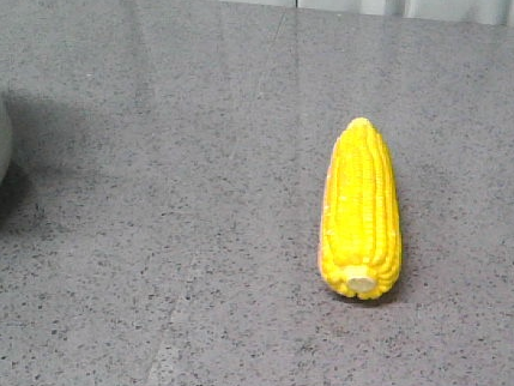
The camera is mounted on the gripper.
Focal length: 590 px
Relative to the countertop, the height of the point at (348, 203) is 4.5 centimeters.
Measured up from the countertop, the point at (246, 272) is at 0.0 centimeters.
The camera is 27.7 centimeters above the countertop.
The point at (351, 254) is 3.9 centimeters above the countertop.
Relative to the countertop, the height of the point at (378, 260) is 3.8 centimeters.
